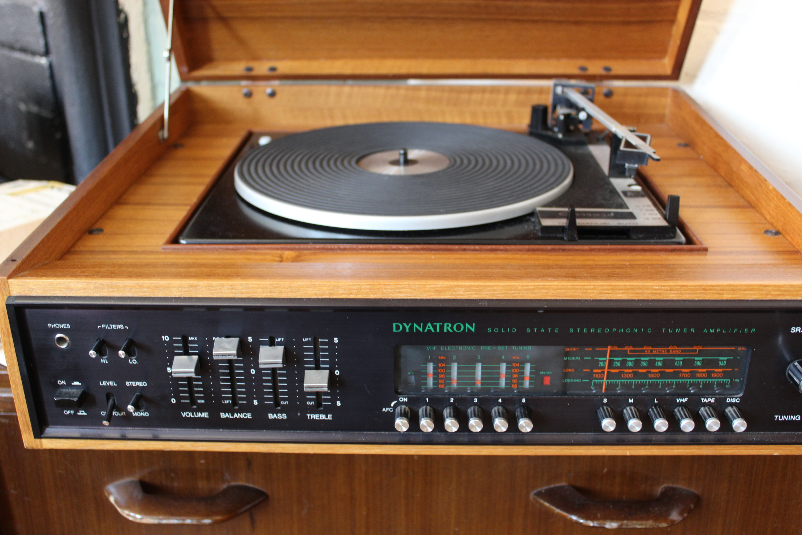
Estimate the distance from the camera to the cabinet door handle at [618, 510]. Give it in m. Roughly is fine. About 0.77 m
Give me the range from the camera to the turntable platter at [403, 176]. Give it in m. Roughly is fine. About 0.80 m
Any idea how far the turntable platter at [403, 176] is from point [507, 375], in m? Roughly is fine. About 0.19 m
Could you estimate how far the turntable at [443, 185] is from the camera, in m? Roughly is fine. About 0.78 m
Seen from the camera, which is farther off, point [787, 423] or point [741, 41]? Point [741, 41]
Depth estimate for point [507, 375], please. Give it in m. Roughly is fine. About 0.70 m
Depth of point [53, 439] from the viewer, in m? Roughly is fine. About 0.71 m
